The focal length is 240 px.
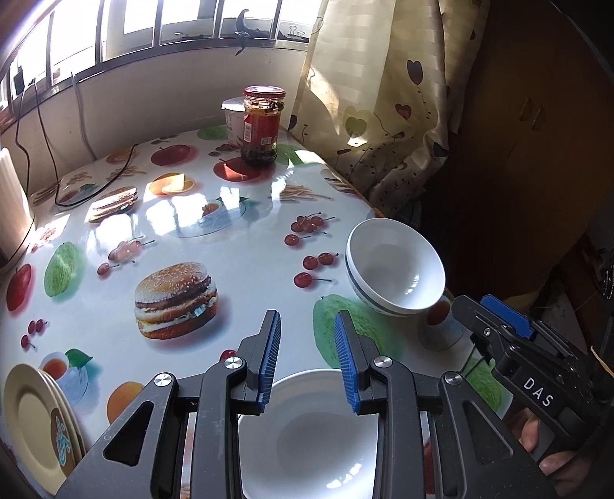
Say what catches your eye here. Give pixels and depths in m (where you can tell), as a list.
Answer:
- curtain (383, 96)
- white cup (232, 114): 0.355 m
- red-lidded jar (261, 127): 0.320 m
- black cable (81, 202)
- table (250, 245): 0.270 m

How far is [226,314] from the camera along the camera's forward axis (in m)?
0.214

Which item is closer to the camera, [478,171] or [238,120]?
[238,120]

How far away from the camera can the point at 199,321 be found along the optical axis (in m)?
0.203

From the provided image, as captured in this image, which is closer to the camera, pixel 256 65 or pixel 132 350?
pixel 132 350

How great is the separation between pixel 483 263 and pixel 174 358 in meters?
1.009

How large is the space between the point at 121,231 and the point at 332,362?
0.998ft

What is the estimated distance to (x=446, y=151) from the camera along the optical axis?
456 mm

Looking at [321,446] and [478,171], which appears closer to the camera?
[321,446]

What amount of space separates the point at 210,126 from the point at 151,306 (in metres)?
0.469

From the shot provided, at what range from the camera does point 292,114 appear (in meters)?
0.492

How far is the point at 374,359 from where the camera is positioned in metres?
0.080

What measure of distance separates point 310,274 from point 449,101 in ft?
2.714

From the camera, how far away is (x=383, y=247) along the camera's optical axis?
0.249 m

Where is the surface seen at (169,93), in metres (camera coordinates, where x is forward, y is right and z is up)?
(0.366, -0.304, 0.369)

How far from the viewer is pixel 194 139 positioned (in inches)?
16.59

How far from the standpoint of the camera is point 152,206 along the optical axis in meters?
0.280

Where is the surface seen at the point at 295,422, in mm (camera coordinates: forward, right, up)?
(153, -8, -131)
